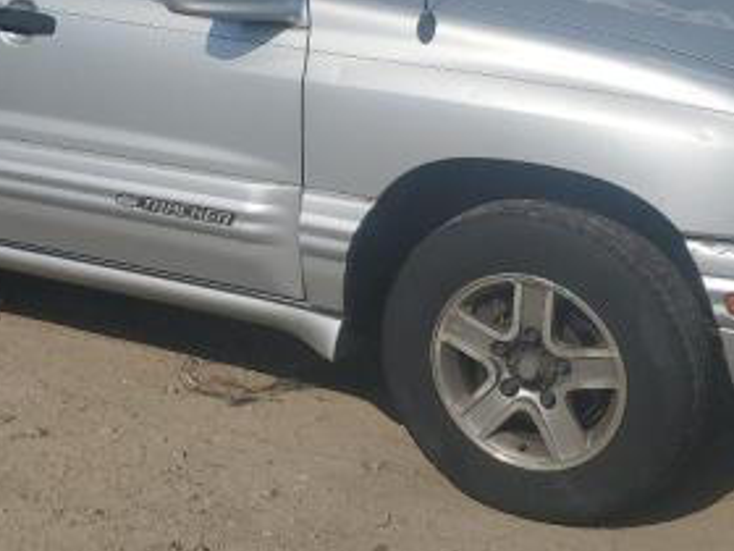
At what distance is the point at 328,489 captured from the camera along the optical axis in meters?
4.00

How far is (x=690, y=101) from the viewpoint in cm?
340

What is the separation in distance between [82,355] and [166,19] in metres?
1.43

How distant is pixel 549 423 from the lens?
12.1 ft

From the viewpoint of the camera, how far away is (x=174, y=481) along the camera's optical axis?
404 centimetres

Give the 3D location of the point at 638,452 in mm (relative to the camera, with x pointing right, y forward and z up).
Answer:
(652, 3565, -423)

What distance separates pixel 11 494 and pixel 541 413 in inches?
57.2

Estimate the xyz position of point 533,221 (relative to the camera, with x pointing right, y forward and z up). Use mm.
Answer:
(406, 3556, 133)

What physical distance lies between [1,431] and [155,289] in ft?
2.11

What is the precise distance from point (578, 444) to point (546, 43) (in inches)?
39.5

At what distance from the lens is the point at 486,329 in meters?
3.73

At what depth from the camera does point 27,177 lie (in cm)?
432

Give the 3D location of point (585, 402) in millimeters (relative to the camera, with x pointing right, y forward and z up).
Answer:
(555, 3744, -320)

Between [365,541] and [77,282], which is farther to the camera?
[77,282]

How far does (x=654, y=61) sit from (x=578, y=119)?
0.75ft

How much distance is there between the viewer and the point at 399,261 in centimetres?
399

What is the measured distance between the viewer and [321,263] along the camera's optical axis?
390 centimetres

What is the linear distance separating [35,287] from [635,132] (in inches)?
116

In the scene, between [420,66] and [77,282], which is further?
[77,282]

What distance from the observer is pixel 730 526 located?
3777 mm
